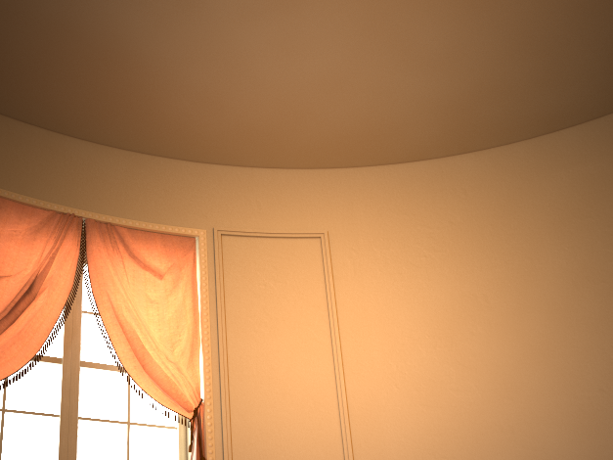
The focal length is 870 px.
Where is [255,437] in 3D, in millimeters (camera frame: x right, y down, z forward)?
(-275, 1108, 4579)

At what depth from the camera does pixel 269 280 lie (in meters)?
5.13

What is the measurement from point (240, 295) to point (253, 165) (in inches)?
36.9

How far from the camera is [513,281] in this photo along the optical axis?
5089 mm

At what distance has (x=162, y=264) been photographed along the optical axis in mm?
5022

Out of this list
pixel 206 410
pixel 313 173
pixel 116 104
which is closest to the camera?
pixel 206 410

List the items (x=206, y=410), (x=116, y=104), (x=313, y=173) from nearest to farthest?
(x=206, y=410) < (x=116, y=104) < (x=313, y=173)

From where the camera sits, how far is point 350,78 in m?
4.96

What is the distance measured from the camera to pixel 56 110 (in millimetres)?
4976

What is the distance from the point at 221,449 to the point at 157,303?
909mm

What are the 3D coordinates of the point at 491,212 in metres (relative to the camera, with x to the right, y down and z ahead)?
(1.14, -0.10, 5.36)

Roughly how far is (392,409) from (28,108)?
2626 millimetres

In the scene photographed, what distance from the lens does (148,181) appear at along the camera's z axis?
17.3ft

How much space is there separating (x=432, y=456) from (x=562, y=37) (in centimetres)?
238

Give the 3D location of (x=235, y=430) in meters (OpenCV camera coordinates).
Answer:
(-0.38, 1.07, 4.57)

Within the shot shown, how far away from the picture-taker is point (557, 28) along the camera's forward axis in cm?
477

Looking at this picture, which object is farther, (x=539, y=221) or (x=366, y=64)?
(x=539, y=221)

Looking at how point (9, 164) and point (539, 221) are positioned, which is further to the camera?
point (539, 221)

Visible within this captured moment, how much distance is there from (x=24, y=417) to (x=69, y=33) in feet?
6.39

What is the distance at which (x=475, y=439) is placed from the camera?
463 cm

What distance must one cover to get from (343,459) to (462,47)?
2325 mm

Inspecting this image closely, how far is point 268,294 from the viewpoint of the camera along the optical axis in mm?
5079
